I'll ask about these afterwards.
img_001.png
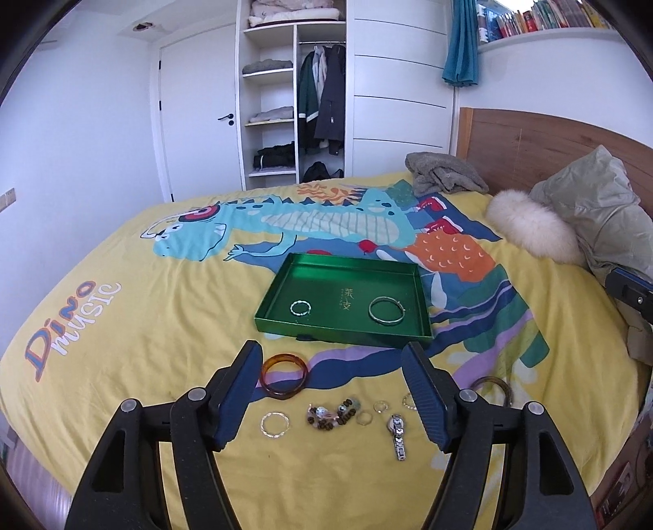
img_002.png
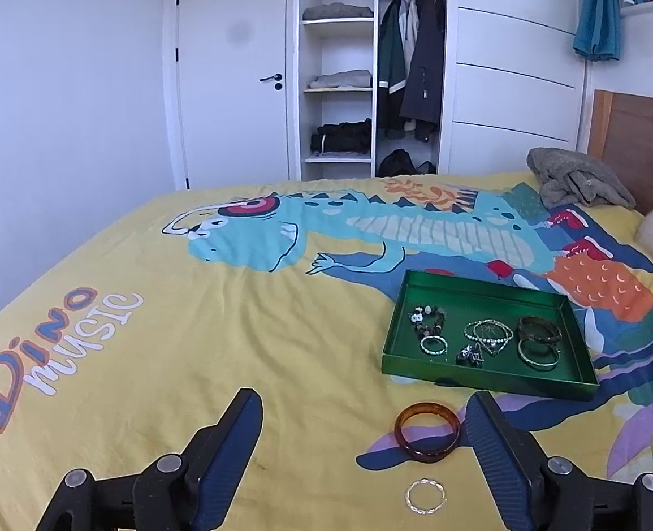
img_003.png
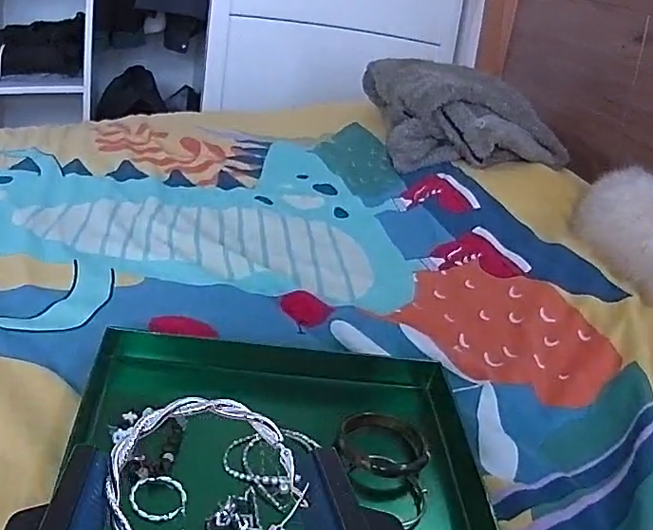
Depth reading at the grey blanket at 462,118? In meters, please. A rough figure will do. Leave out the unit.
0.90
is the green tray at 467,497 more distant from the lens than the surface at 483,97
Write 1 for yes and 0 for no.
0
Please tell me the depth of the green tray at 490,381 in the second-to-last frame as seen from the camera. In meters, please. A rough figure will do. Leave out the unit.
0.38
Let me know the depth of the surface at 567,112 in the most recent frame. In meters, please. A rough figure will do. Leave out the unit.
1.17
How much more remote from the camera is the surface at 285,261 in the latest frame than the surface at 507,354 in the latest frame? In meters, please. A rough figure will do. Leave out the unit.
0.11
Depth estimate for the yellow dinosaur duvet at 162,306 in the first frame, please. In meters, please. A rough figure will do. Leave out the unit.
0.47
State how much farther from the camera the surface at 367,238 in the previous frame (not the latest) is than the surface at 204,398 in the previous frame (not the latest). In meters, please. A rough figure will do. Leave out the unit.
0.38
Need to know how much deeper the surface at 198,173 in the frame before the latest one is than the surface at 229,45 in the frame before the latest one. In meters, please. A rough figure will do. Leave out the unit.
0.49
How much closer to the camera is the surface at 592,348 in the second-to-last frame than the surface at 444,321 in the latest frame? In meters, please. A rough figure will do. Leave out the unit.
0.21
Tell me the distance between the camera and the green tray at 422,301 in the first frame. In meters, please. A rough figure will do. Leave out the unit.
0.46
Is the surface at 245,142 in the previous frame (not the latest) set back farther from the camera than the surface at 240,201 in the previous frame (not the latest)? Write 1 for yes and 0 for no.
1
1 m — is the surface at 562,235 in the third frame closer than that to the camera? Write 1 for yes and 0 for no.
1
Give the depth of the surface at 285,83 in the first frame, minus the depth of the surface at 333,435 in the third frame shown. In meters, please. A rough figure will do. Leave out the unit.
1.12
